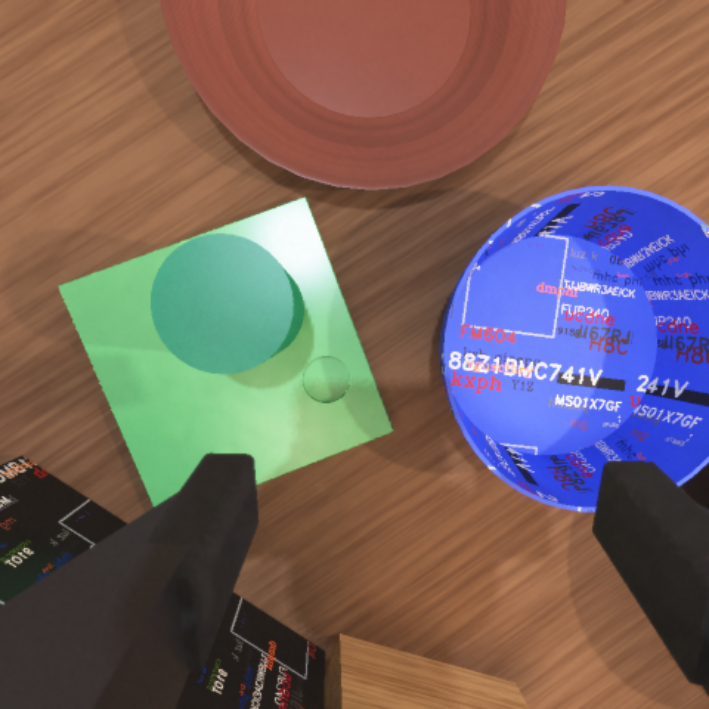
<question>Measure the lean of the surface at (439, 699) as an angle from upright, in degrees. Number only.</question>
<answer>0</answer>
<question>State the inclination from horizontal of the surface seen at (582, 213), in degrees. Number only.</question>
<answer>78</answer>
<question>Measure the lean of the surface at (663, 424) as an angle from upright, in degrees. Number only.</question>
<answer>13</answer>
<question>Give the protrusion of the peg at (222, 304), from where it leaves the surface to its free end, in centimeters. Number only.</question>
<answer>6.4</answer>
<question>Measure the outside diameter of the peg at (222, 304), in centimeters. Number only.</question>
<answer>4.4</answer>
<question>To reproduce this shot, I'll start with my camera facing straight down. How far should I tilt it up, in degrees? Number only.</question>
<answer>5</answer>
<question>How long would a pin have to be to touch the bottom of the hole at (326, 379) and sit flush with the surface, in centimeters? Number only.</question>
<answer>0.4</answer>
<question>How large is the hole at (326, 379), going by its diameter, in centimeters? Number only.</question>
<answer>2.2</answer>
